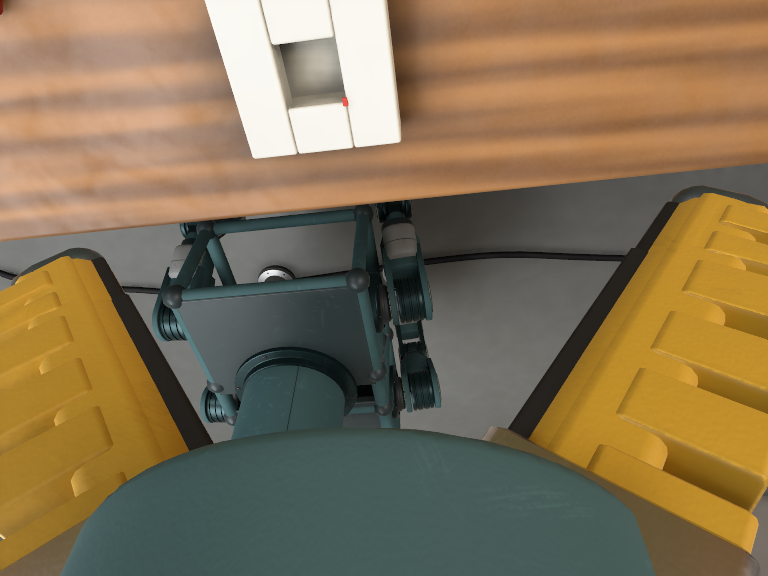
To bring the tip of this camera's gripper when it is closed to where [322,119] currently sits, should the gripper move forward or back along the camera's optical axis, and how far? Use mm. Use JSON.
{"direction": "forward", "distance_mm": 188}

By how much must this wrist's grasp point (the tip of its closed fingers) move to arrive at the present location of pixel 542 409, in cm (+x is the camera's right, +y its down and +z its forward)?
(2.1, 1.8, -4.9)

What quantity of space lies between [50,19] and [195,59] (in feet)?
0.259

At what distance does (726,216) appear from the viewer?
0.297 feet

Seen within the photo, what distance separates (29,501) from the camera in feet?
0.218

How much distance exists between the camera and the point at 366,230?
2.709ft

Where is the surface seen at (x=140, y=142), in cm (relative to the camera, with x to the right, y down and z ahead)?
(-15.6, -9.3, 34.4)

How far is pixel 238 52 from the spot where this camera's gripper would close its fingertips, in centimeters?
21.9

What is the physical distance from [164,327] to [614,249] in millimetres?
1017

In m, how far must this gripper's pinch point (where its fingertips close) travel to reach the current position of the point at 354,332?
0.676

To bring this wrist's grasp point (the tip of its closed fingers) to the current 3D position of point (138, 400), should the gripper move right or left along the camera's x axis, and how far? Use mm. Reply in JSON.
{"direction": "left", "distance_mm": 34}

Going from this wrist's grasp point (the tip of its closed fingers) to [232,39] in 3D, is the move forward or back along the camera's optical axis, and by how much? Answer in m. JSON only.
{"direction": "forward", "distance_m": 0.161}

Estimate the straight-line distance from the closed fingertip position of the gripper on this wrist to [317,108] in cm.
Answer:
21.2

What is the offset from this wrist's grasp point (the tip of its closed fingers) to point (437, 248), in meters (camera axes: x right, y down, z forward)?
(0.131, -0.093, 1.182)

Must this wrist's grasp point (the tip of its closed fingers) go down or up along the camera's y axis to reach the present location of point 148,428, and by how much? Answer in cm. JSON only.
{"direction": "down", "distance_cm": 2.1}

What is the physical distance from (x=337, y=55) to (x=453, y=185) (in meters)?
0.112

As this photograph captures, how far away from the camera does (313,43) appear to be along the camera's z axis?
0.299 m

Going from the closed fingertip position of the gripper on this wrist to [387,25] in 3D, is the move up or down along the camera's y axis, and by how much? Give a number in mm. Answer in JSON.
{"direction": "up", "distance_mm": 132}

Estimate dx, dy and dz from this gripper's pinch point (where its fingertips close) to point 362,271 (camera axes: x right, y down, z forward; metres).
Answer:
(-0.028, -0.020, 0.613)

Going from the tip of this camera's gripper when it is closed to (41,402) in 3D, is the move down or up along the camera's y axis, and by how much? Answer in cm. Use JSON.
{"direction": "down", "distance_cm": 1.9}
